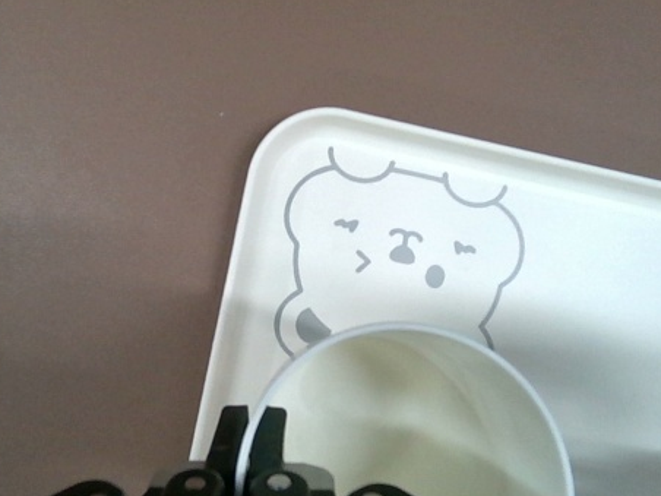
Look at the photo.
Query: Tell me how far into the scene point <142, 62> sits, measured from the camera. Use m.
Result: 0.231 m
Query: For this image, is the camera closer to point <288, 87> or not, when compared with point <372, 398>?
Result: No
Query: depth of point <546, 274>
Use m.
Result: 0.250 m
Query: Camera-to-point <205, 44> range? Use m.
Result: 0.235 m
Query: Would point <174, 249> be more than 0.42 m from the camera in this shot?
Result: No
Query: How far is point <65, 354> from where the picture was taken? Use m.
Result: 0.223 m
